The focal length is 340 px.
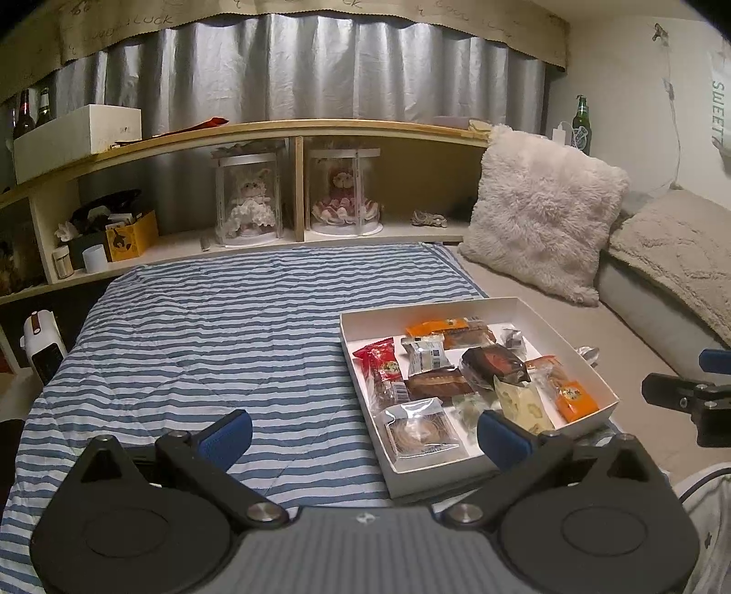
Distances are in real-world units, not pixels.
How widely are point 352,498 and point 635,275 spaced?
763mm

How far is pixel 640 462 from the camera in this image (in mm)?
68

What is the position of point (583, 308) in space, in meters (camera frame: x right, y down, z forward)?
(0.513, -0.061, 0.679)

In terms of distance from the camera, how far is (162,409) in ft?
1.173

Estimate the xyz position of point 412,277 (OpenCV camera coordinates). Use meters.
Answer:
(0.098, -0.115, 0.678)

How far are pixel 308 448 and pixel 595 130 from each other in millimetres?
1376

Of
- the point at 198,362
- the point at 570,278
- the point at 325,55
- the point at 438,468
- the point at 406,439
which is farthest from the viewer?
the point at 325,55

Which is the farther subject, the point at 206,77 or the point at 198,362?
the point at 206,77

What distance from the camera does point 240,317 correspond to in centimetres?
53.6

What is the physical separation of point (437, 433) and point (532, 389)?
14.2 cm

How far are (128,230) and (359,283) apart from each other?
0.610m

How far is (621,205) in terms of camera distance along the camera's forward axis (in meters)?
0.600

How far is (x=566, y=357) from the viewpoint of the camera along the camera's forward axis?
17.93 inches

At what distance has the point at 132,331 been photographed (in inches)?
18.55

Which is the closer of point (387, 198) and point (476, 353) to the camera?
point (476, 353)

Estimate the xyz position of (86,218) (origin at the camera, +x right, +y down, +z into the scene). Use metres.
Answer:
(-0.767, -0.323, 0.674)

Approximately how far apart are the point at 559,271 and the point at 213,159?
2.734 ft

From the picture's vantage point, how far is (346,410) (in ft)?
1.334

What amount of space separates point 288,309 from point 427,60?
0.950m

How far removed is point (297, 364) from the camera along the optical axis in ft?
1.531

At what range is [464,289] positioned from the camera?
0.655 metres

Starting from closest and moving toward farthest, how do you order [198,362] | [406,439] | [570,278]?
[406,439], [198,362], [570,278]

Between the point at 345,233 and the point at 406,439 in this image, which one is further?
the point at 345,233
